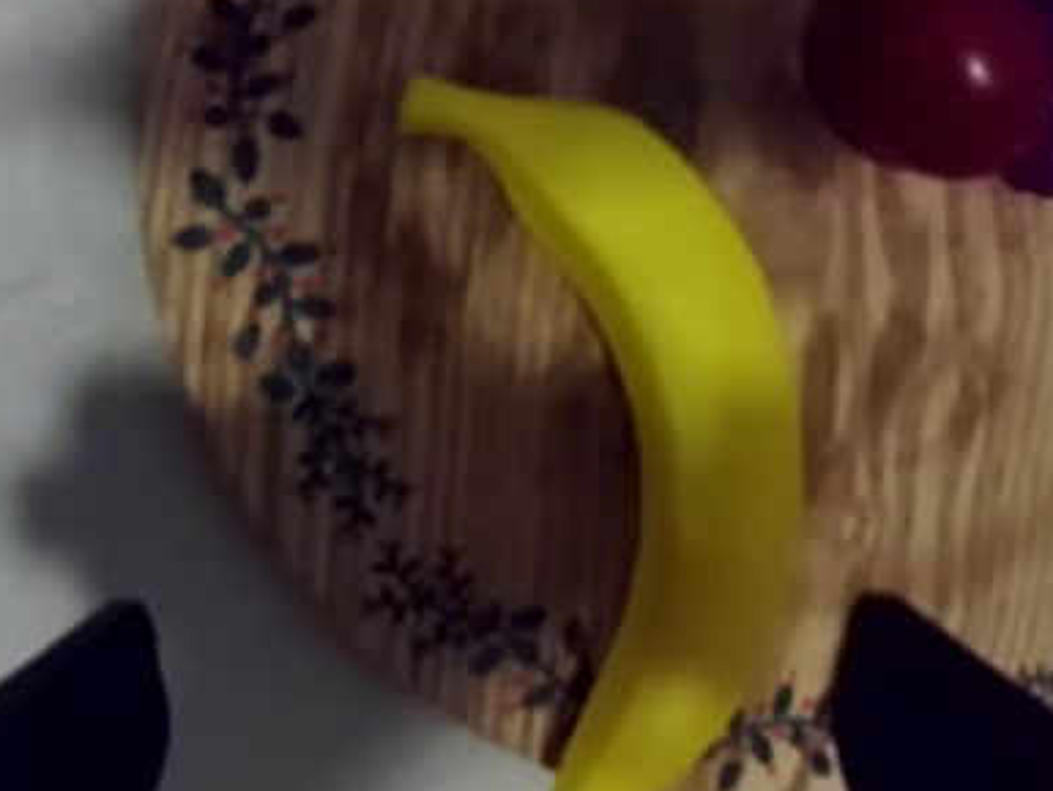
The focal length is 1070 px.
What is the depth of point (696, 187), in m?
0.188
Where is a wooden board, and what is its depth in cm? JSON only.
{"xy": [1051, 346], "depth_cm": 23.4}
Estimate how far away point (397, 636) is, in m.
0.209
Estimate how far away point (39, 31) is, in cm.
18.8
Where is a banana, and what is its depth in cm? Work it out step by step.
Position in the image: (616, 206)
Opposite edges: (565, 103), (707, 742)
Apparent size = sqrt((707 - 565)^2 + (742 - 103)^2) = 655 px
Real size: about 12.3 cm
Distance from the camera = focal length * real size / apparent size = 1070 * 12.3 / 655 = 20.1 cm
